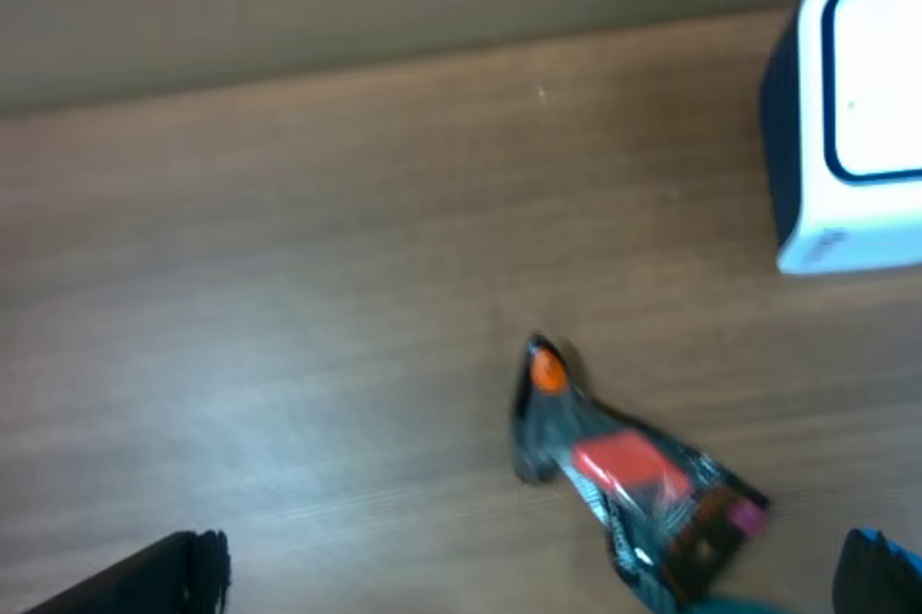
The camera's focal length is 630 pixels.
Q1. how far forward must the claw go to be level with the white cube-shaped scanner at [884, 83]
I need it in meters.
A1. Along where the gripper points, the separation between its tips and the white cube-shaped scanner at [884, 83] is 0.216 meters.

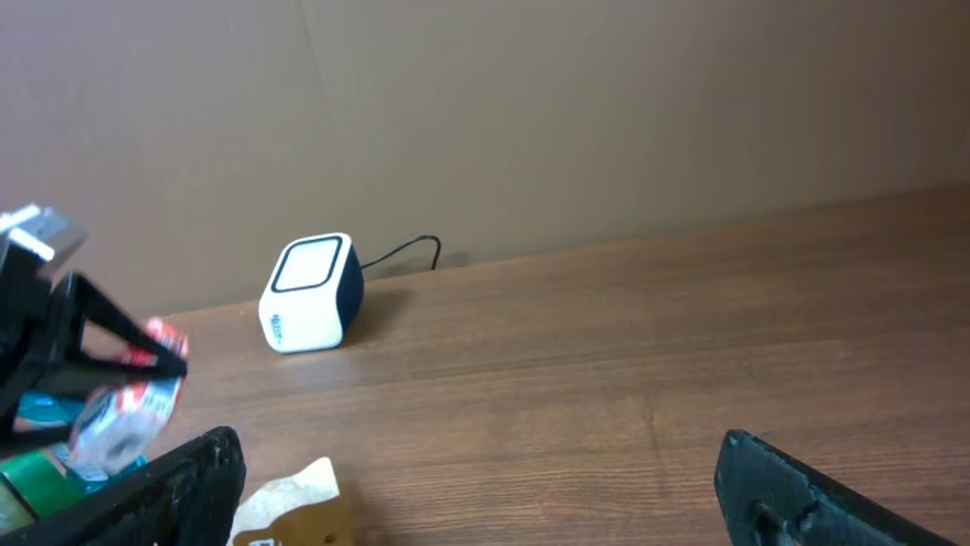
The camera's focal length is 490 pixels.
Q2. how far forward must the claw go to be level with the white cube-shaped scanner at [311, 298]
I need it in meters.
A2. Along where the gripper points, the separation between its tips and the white cube-shaped scanner at [311, 298] is 0.374 meters.

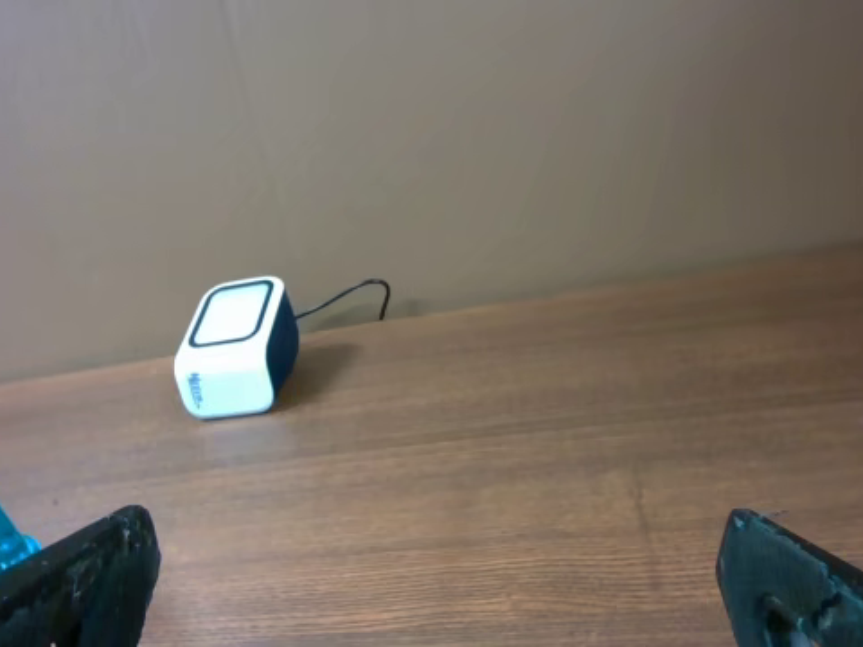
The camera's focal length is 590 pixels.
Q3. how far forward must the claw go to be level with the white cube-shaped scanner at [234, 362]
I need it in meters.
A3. Along where the gripper points, the separation between its tips and the white cube-shaped scanner at [234, 362] is 0.369 meters.

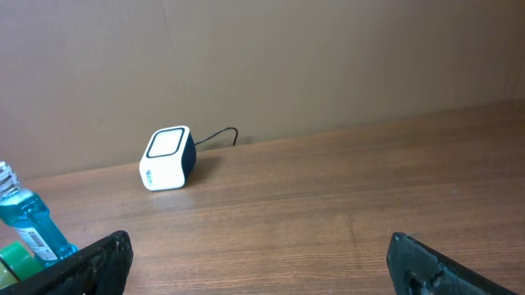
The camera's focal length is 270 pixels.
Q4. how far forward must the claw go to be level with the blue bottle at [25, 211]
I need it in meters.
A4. Along where the gripper points, the separation between its tips and the blue bottle at [25, 211] is 0.173 meters.

